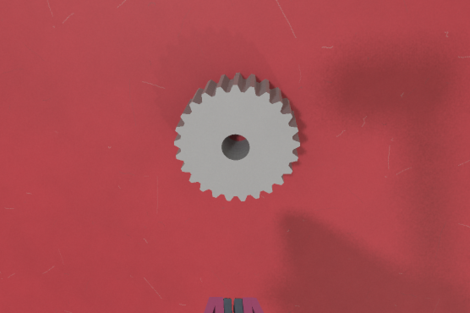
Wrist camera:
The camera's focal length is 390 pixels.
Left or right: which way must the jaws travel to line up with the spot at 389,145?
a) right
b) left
a) right
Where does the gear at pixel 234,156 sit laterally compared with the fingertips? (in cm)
0.6 cm to the right
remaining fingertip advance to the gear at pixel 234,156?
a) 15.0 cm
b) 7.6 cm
b) 7.6 cm
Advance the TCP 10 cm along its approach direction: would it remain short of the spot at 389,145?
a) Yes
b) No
b) No
